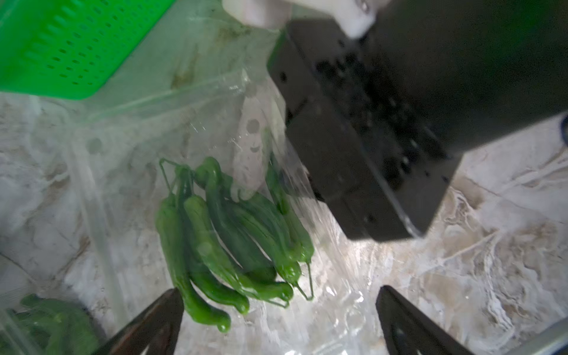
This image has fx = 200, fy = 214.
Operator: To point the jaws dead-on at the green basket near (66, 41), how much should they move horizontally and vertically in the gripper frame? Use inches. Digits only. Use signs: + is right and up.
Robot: (-5.9, 4.3)
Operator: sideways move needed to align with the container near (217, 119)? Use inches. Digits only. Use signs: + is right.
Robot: -2.4
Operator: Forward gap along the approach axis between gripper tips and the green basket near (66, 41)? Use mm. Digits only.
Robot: 103
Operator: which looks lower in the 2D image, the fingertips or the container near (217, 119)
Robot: the fingertips
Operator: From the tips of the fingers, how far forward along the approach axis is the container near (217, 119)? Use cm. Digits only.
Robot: 13.3
